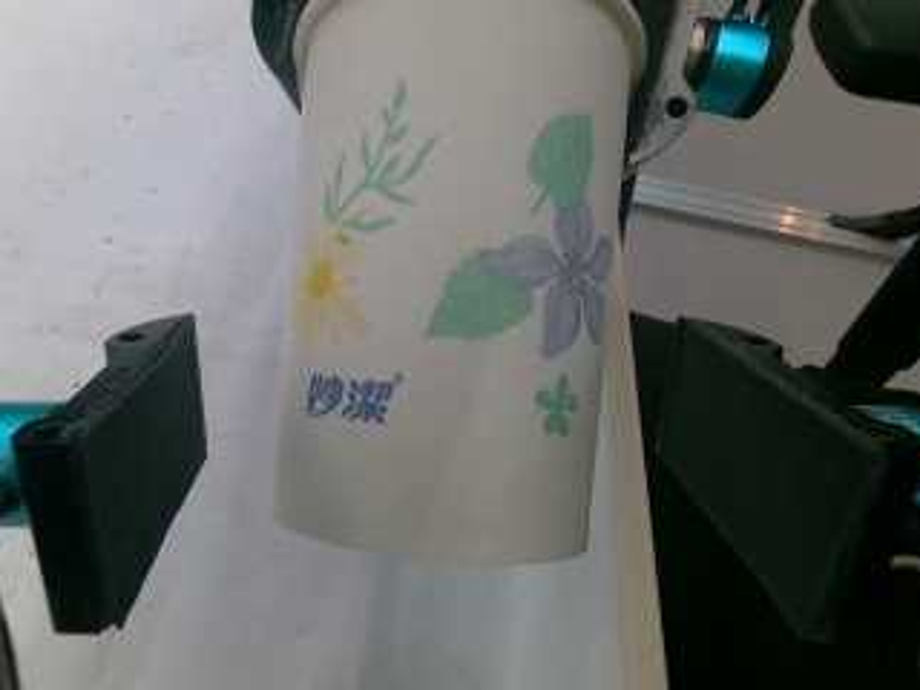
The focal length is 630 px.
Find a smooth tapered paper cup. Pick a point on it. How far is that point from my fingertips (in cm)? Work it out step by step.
Where the fingertips would meet: pixel (434, 379), depth ≈ 11.2 cm
Smooth tapered paper cup: pixel (464, 93), depth ≈ 8.3 cm
Ahead = object depth - fingertip depth = 8.3 - 11.2 = -2.9 cm
Right of the fingertips ≈ 0.1 cm
Down from the fingertips ≈ -4.0 cm
Straight-line distance = √(ahead² + right² + down²) = √((-2.9)² + 0.1² + (-4.0)²) = 4.9 cm
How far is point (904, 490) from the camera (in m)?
0.064
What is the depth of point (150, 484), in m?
0.085
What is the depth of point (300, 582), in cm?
17.8
